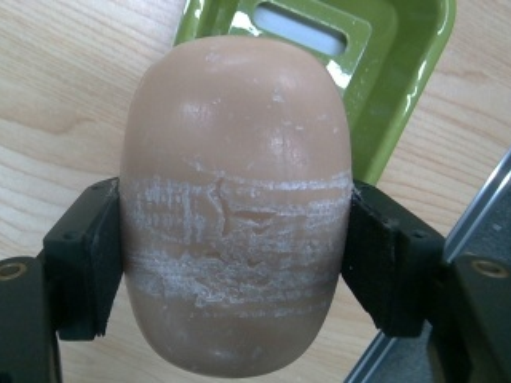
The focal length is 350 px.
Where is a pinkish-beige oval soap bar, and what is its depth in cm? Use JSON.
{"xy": [235, 179], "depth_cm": 6.5}
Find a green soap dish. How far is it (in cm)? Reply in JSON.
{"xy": [387, 35], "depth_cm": 14.4}
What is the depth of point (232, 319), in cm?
7.5
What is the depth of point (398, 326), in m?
0.072
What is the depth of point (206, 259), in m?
0.072
